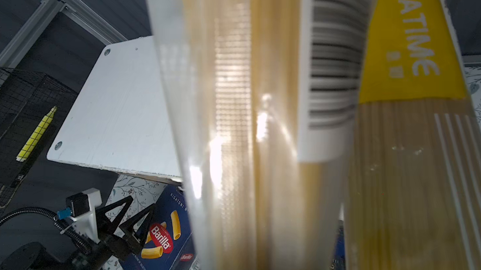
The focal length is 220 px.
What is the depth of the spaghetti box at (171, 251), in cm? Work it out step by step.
Real size ~ 12.1 cm
Edges: (146, 237), (192, 263)
Apparent size = sqrt((192 - 146)**2 + (263 - 237)**2) = 53 px
Depth = focal length * real size / apparent size = 220 * 12.1 / 53 = 50.2 cm
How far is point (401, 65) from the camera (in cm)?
15.3
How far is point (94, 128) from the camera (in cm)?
31.1
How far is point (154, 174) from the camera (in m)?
0.24
